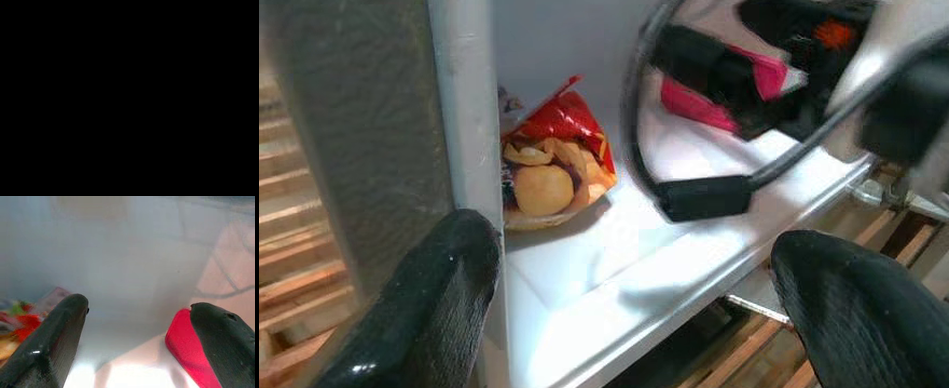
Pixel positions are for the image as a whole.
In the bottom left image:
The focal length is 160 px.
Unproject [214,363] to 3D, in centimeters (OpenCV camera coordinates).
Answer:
(4.2, 3.5, 7.7)

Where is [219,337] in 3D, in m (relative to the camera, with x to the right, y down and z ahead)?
(0.042, 0.022, 0.073)

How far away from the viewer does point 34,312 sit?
0.181m

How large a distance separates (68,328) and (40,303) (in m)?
0.158

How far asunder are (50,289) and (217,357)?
20.2 cm

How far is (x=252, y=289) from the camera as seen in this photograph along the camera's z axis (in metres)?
0.196

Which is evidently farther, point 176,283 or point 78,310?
point 176,283

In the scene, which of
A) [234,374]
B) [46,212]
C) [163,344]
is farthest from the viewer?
[163,344]

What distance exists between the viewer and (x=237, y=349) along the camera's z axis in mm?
62

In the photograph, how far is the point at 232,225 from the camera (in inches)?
7.49

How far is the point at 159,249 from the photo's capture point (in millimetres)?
205

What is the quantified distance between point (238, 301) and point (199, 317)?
164 millimetres

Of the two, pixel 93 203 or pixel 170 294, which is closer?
pixel 93 203

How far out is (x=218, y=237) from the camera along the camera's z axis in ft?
0.651

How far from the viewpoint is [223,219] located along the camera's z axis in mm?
190

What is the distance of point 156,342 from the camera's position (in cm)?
23.2

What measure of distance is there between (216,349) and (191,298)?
178mm

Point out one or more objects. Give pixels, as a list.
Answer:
- red package (187, 355)
